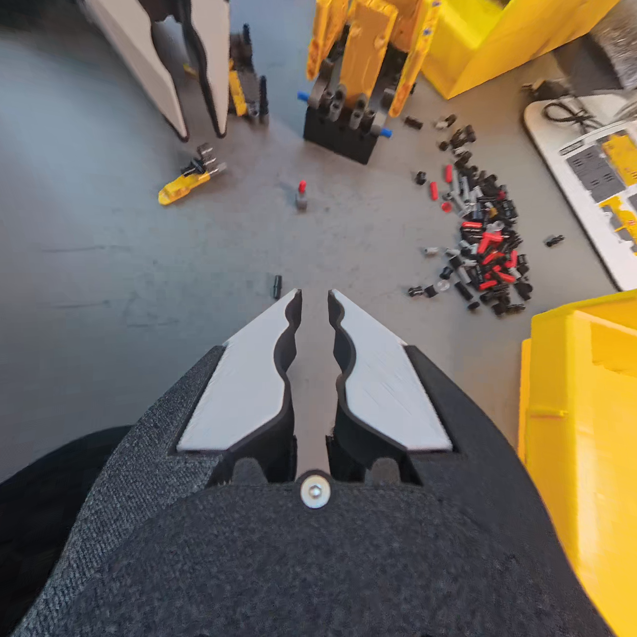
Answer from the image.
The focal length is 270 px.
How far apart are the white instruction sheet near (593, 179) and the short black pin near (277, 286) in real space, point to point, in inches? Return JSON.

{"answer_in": 12.6}

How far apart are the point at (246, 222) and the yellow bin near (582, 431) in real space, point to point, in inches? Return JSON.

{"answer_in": 9.2}

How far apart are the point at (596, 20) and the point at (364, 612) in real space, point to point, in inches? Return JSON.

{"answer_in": 22.2}

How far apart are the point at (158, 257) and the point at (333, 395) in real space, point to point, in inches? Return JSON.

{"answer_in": 5.7}

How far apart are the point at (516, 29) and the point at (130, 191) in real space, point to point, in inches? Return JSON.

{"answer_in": 12.7}

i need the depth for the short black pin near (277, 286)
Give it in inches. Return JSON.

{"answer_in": 7.0}

